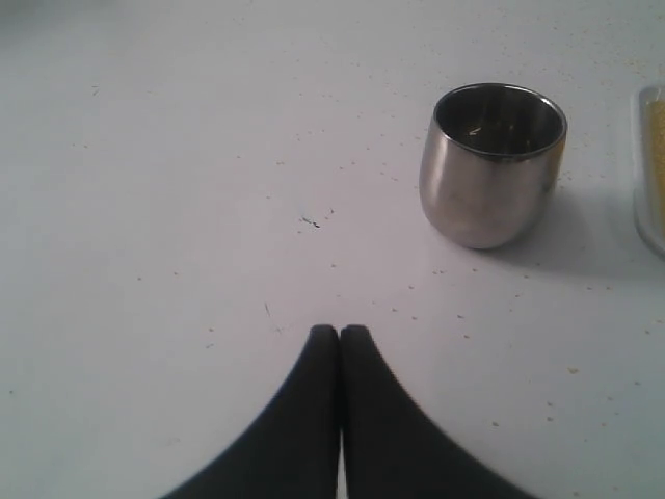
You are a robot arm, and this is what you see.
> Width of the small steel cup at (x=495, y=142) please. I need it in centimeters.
I'd say 6.9 cm.
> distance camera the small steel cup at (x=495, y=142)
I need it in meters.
Maybe 0.304 m.
